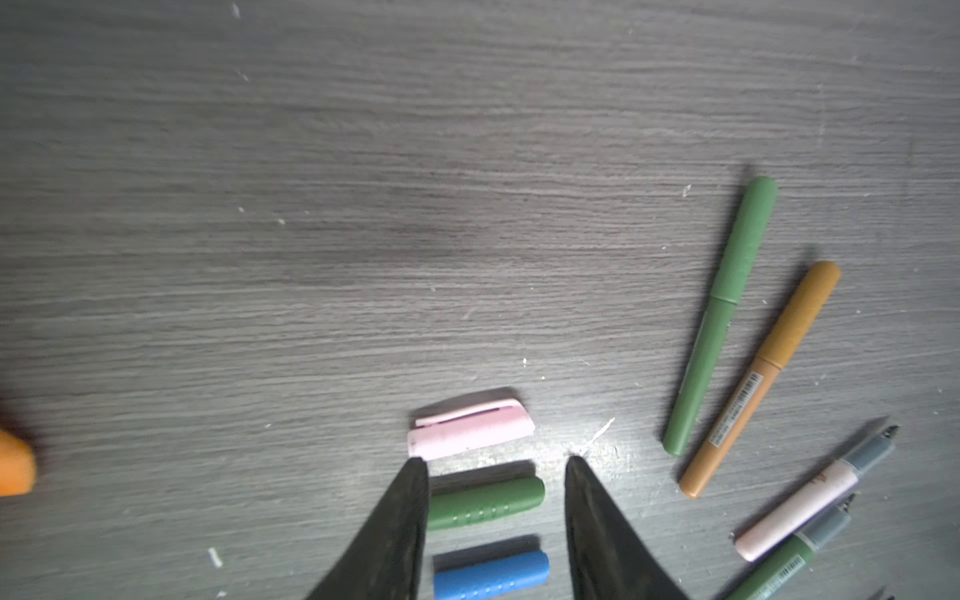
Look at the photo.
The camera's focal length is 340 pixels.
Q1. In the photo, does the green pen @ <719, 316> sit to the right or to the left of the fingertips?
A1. Right

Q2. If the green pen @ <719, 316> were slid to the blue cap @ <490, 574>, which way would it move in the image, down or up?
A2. Down

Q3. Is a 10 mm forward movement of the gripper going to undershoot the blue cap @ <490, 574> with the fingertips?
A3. Yes

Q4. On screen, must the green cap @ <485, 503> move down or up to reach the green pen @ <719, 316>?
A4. Up

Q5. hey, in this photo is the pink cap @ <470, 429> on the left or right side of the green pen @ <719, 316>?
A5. Left

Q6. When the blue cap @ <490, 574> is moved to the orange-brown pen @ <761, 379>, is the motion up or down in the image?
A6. Up

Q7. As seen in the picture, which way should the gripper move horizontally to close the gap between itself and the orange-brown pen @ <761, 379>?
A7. Right

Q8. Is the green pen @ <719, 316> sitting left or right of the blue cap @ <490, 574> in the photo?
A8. Right

